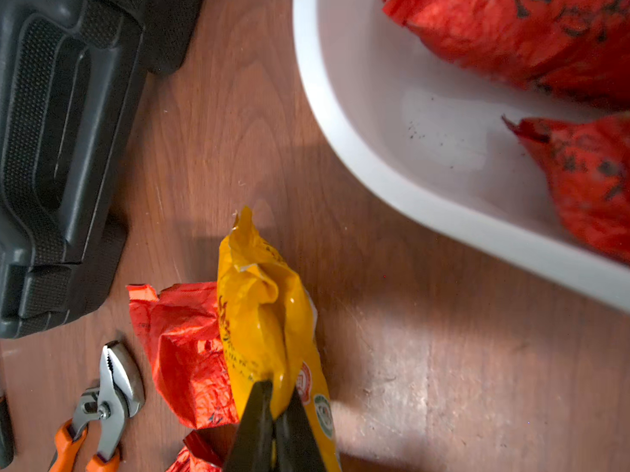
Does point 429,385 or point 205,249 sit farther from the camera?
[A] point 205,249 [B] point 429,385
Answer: A
